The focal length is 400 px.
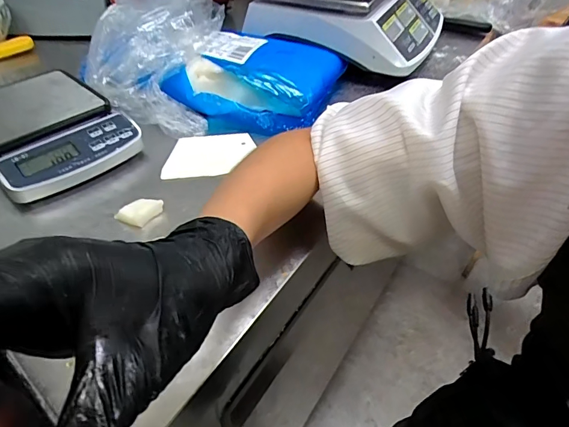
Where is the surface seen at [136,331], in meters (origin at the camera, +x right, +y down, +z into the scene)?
(-0.057, 0.045, 0.155)

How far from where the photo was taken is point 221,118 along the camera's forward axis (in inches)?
21.74

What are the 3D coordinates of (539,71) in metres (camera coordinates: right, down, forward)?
(0.159, -0.089, 0.253)

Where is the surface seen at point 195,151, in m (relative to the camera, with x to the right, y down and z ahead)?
(-0.110, -0.076, 0.500)

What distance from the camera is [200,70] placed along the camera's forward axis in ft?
1.791

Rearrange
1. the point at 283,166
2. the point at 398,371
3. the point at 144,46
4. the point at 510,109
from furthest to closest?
the point at 398,371 → the point at 144,46 → the point at 283,166 → the point at 510,109

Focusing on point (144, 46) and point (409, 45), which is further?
point (409, 45)

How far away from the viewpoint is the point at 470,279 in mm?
1287

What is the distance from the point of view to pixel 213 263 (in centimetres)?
20.3

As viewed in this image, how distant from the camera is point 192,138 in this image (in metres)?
0.522

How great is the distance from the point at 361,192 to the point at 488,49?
13.7cm

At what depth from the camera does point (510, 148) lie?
0.260 meters

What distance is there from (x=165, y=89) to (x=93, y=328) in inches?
16.98

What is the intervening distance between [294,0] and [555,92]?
0.473 metres

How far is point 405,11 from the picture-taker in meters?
0.659

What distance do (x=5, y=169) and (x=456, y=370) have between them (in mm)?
1096

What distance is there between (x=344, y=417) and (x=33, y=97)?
93.8 cm

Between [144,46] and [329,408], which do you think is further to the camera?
[329,408]

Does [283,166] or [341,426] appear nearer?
[283,166]

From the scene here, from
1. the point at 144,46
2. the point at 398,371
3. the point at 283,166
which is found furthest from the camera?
the point at 398,371

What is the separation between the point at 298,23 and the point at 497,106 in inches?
17.59

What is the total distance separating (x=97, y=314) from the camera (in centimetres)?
14.8

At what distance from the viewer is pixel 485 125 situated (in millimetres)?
269
